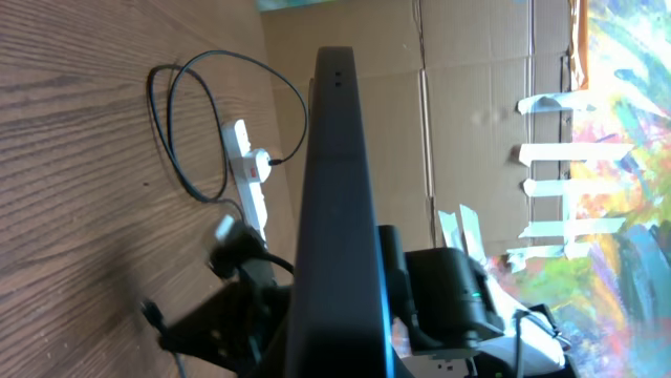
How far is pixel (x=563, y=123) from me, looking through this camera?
1.005 m
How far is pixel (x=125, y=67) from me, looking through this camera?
0.332 m
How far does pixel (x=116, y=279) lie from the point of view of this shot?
0.288 m
